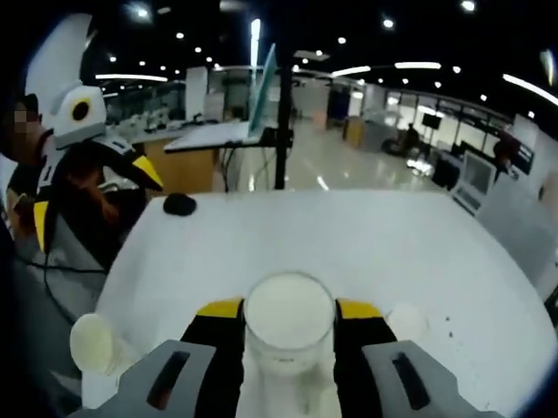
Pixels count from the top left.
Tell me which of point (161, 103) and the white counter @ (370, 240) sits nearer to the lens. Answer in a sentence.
Of point (161, 103) and the white counter @ (370, 240), the shallower in depth is the white counter @ (370, 240).
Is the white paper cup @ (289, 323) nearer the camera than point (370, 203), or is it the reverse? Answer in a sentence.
From the camera's viewpoint, the closer of the white paper cup @ (289, 323) and point (370, 203) is the white paper cup @ (289, 323).
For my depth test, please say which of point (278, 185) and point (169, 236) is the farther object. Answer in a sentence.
Of point (278, 185) and point (169, 236), the more remote from the camera is point (278, 185).
